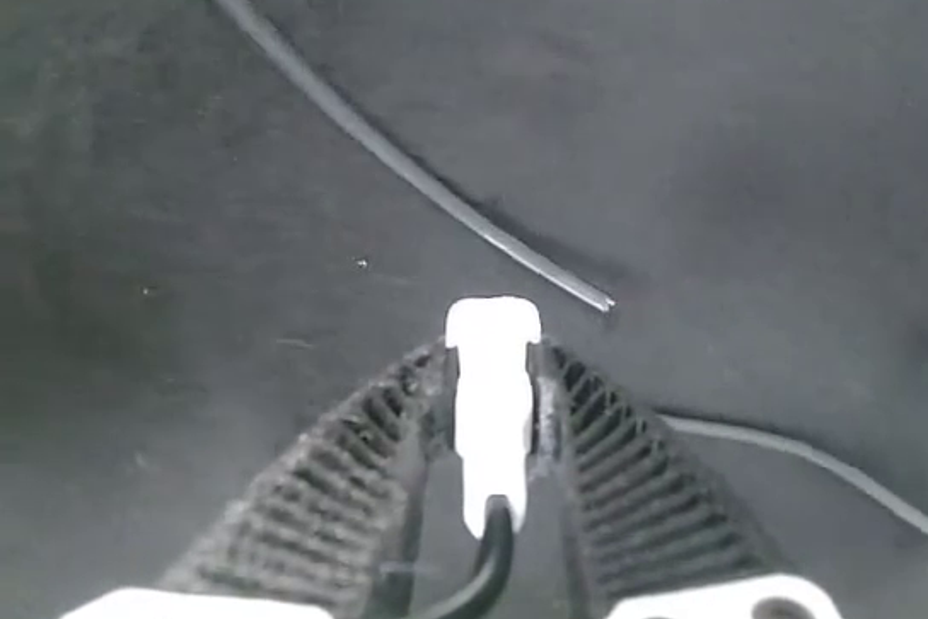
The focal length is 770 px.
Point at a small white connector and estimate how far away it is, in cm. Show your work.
Pixel: (492, 331)
Opposite edges: (456, 416), (531, 416)
Size in the image = 531 - 456 = 75 px
Real size ~ 1.2 cm
Distance = focal length * real size / size in the image = 770 * 1.2 / 75 = 12.3 cm
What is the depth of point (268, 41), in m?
0.201
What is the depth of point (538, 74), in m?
0.206
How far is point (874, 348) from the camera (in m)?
0.229
